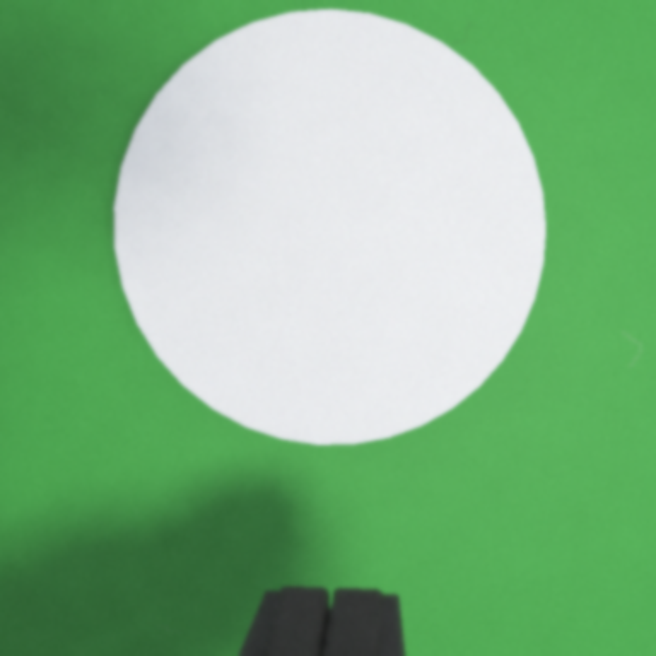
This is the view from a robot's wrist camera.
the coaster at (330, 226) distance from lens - 5.5 inches
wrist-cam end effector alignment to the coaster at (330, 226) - 0.2 inches to the left, 1.9 inches up
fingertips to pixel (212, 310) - 2.6 inches
